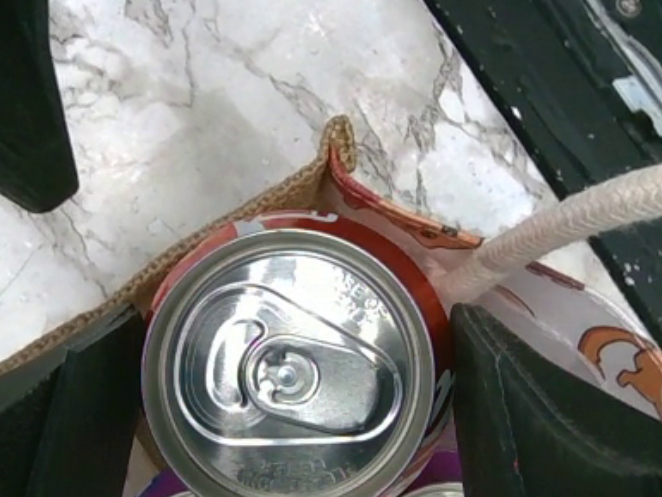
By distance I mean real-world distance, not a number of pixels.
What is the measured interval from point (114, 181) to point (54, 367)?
221 millimetres

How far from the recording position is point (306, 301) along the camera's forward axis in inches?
4.89

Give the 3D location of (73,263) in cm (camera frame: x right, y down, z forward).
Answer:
(-11.8, 0.7, 30.8)

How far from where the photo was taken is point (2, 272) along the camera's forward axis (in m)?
0.308

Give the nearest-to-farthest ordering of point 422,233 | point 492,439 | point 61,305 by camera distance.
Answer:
1. point 492,439
2. point 422,233
3. point 61,305

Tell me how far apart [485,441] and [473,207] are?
21.3 cm

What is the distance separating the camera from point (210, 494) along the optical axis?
123 mm

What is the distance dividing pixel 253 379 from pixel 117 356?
0.081 ft

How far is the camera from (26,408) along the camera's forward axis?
3.53 inches

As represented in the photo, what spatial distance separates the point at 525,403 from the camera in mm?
91

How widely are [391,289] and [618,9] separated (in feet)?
0.847

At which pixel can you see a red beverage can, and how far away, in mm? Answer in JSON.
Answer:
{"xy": [291, 377], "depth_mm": 122}

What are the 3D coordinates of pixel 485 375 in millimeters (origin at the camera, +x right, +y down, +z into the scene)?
(25, 20, 108)

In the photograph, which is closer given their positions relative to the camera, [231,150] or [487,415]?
[487,415]

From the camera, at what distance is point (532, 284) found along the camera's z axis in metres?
0.173

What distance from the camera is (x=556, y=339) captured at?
19.0 cm

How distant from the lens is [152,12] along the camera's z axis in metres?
0.321

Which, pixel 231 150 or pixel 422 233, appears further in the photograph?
pixel 231 150
